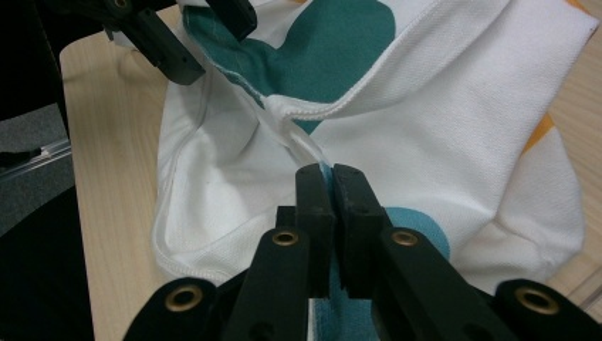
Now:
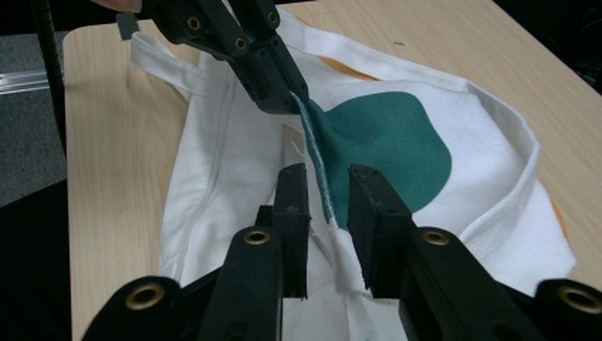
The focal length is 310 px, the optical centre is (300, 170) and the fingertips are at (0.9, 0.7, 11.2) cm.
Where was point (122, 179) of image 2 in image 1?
[122, 145]
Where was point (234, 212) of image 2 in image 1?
[220, 145]
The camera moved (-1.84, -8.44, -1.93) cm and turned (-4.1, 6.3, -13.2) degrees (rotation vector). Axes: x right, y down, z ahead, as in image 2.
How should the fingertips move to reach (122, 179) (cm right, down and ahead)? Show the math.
Same point in image 1: (122, 145)
Lens distortion: small
Corrected for the turn = (122, 145) rotated by (4.1, -6.3, 13.2) degrees = (85, 72)
Disparity in y = 72 - 179 = -107 px
Pixels from centre = 72 - 170 = -98 px
Depth = (focal length * move down - pixels from centre * move ahead) / disparity = (310 * (-8.44) - (-98) * (-1.93)) / (-107) = (-2616.4 - 189.14) / (-107) = -2805.54 / (-107) = 26.2 cm
Right of the camera = (x - centre x) * depth / focal length = (122 - 300) * 26.2 / 310 = -15.0 cm
Down from the camera = (y - centre y) * depth / focal length = (179 - 170) * 26.2 / 310 = 0.8 cm
From the fingertips = (right, down, depth) - fingertips = (-15.0, 0.8, 26.2) - (0.9, 0.7, 11.2) = (-15.9, 0.1, 15.0) cm
If I closed now, would that point be between the fingertips? no
